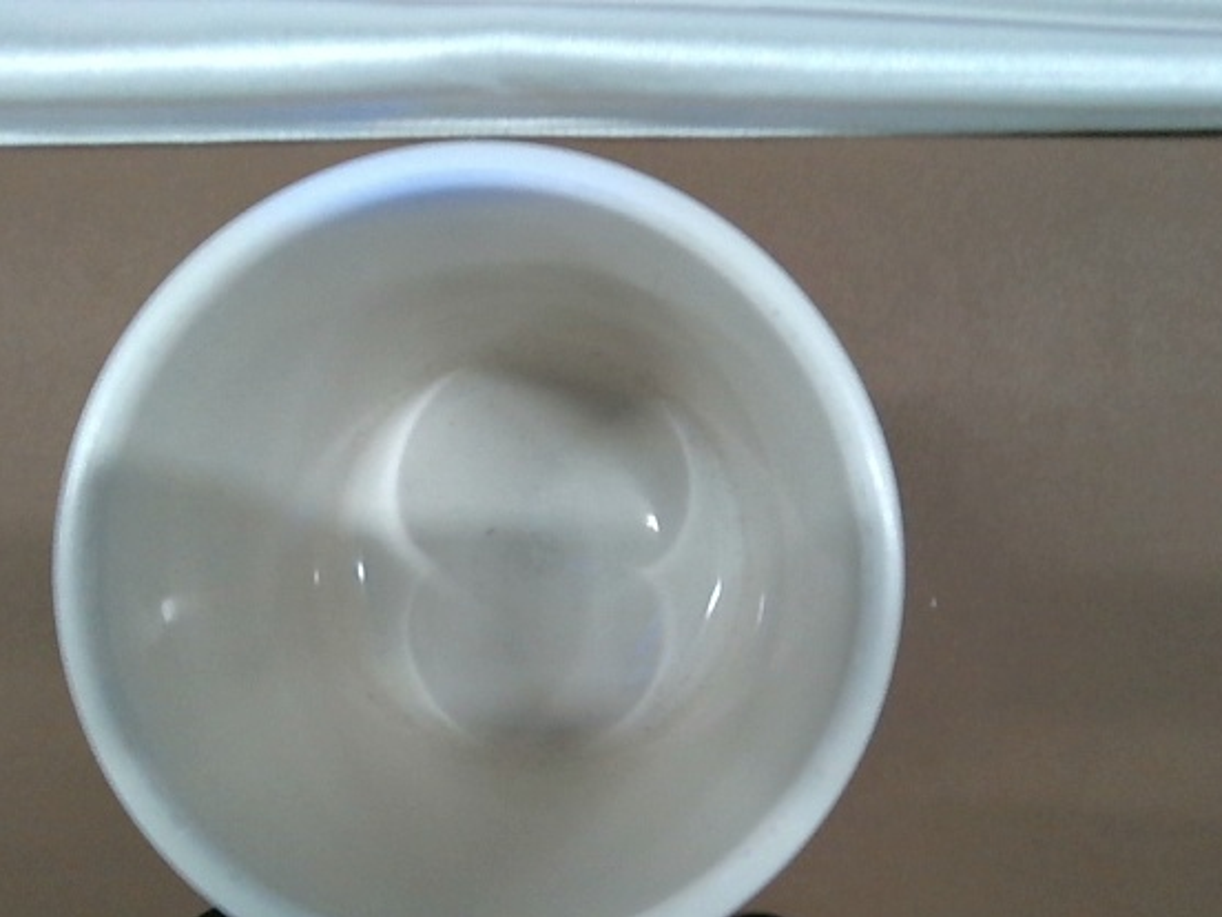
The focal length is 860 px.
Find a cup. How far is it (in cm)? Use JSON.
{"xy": [479, 526], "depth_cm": 17.9}
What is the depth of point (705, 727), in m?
0.141
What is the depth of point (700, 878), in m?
0.086
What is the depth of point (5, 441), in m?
0.210
